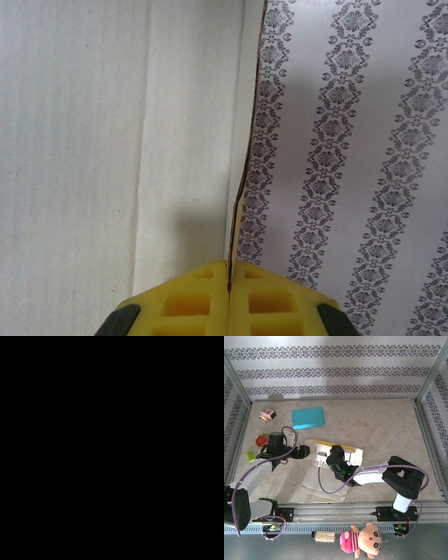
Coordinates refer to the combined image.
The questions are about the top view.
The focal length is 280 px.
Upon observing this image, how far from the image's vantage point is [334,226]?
0.57 meters

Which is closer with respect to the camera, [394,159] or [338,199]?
[394,159]

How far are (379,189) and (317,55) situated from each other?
27.5 cm

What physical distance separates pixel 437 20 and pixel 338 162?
265 mm

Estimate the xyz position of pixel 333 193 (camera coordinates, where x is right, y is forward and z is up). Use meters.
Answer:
(0.218, 0.549, -0.044)

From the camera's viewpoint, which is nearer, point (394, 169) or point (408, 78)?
point (408, 78)

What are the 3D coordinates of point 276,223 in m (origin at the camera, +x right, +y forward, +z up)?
(0.115, 0.599, -0.115)

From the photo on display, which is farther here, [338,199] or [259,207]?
[259,207]

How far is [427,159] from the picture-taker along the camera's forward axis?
0.49m

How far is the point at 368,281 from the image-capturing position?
58.5 centimetres

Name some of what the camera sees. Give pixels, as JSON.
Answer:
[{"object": "paper box", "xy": [106, 140]}]

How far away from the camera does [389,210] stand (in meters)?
0.53

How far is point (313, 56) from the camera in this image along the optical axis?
484 millimetres

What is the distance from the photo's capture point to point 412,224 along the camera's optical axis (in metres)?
0.53

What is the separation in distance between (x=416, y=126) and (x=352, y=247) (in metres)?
0.27

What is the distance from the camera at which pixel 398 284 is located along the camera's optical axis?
56.9 cm

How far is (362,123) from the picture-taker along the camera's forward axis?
0.50 meters

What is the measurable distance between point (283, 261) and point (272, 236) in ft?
0.22
